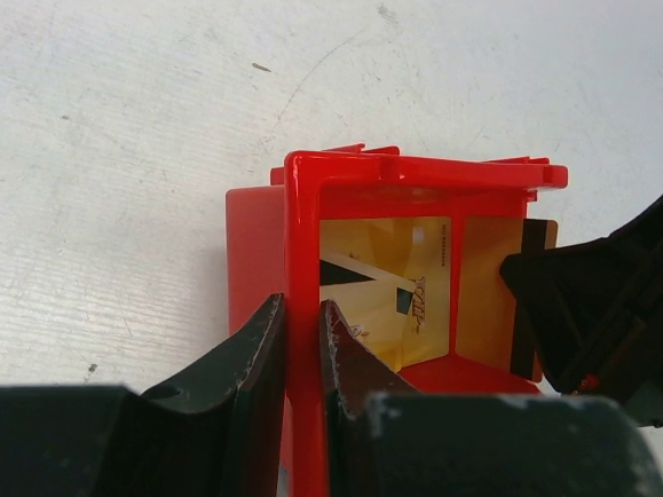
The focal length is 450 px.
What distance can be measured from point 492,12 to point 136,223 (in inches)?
14.71

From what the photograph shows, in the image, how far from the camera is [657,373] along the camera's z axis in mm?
142

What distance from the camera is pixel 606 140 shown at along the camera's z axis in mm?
431

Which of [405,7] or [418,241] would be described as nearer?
[418,241]

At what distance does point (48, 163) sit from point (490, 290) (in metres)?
0.248

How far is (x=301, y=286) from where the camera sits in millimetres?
130

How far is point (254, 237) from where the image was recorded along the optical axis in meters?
0.180

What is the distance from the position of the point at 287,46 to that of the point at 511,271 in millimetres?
210

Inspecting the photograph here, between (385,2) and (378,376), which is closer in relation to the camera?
(378,376)

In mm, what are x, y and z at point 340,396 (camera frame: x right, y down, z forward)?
(1, 24, 72)

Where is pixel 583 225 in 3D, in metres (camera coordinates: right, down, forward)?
(0.211, -0.020, 0.381)

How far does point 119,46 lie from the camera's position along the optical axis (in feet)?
0.861

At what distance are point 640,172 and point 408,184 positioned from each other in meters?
0.401

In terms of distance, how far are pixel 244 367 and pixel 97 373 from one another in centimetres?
15.7

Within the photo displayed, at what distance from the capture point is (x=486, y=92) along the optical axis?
1.253 ft

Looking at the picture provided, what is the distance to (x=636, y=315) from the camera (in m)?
0.152

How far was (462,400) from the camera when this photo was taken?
0.033m

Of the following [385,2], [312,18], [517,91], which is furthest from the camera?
[517,91]

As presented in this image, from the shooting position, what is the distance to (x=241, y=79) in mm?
289

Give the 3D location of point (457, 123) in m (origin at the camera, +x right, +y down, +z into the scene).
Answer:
(0.099, -0.098, 0.357)

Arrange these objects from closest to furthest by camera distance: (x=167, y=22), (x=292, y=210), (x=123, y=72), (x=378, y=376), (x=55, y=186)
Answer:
(x=378, y=376), (x=292, y=210), (x=55, y=186), (x=123, y=72), (x=167, y=22)

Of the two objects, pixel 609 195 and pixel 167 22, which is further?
pixel 609 195

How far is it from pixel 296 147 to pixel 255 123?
2.9cm
